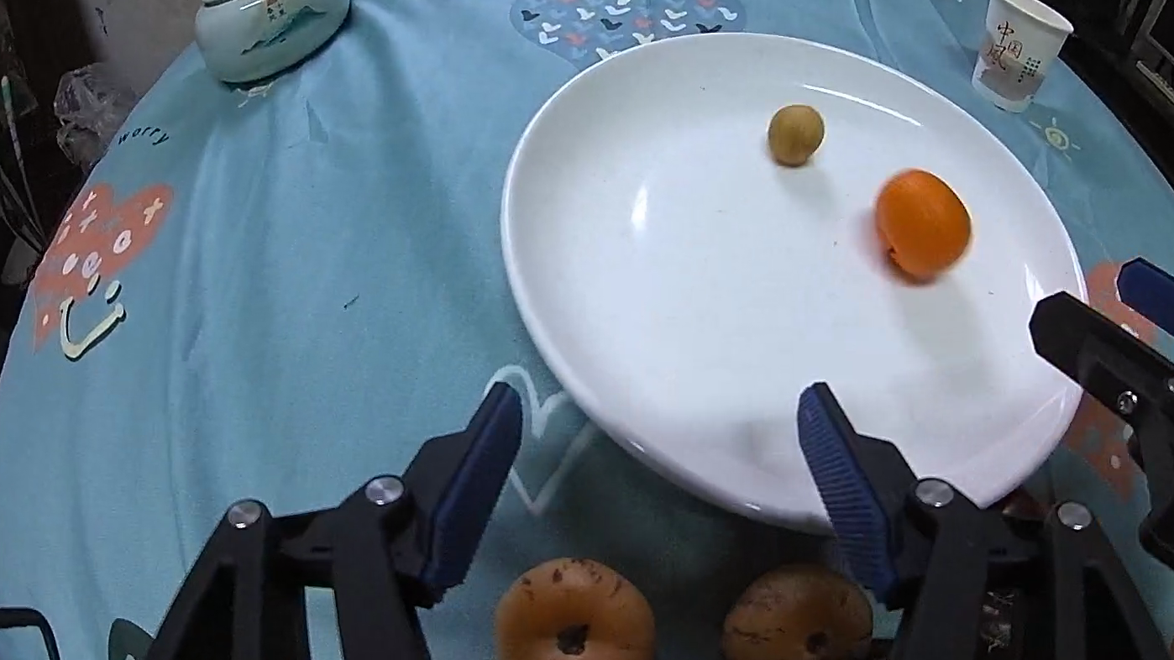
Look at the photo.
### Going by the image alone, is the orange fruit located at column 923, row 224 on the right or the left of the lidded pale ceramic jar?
Right

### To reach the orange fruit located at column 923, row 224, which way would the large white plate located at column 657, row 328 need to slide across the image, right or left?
Right

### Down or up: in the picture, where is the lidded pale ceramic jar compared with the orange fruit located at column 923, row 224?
Up

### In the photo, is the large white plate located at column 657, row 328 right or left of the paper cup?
Left

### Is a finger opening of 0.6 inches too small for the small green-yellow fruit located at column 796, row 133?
Yes

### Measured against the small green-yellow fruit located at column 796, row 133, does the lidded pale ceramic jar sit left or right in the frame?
Left

